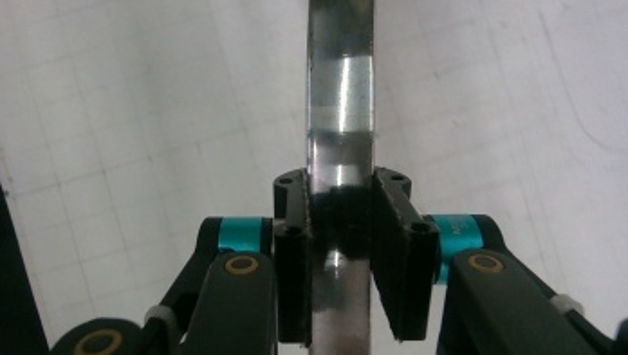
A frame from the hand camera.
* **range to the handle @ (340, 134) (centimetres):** 8.9
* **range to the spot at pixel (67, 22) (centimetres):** 18.3
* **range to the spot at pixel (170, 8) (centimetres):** 18.5
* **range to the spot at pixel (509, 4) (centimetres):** 18.9
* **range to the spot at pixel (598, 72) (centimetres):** 18.9
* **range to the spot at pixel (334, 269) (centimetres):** 8.9
